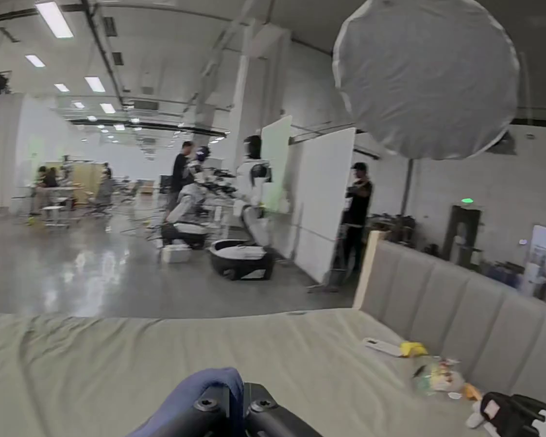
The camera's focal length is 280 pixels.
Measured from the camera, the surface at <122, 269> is 2.66 meters away.
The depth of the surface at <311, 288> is 2.89 meters.
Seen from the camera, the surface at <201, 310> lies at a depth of 2.05 meters.
